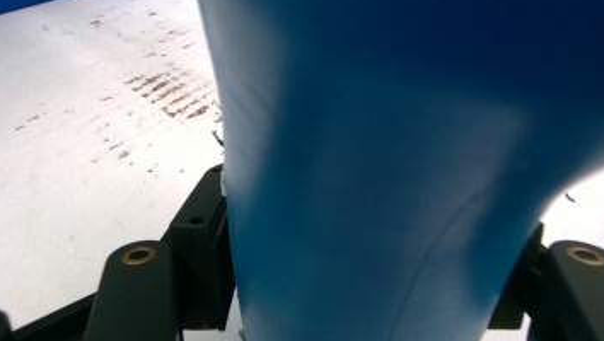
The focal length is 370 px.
**Please tell me the depth of the spot at 31,87 as seen from the camera. Tell me briefly.**
Around 10.3 in.

**Please tell me the depth of the spot at 50,94 as seen from the camera. Tell me briefly.**
Around 10.0 in.

**Please tell me the depth of the spot at 406,212 as seen from the camera. Tell me briefly.**
Around 2.0 in.

**Please tell me the depth of the spot at 205,94 as seen from the camera. Tell me briefly.**
Around 10.2 in.

**Please tell me the depth of the spot at 81,249 as seen from the camera. Tell me briefly.**
Around 6.7 in.

**Please tell me the depth of the spot at 108,191 as seen from the camera. Tell me briefly.**
Around 7.6 in.

**The spot at 103,208 is less than 4 in from camera, true? Answer yes or no.**
no

**Find the real distance, not the image one, between the spot at 50,94 and the spot at 31,87. Tell me briefly.**
Around 0.8 in, point to point.

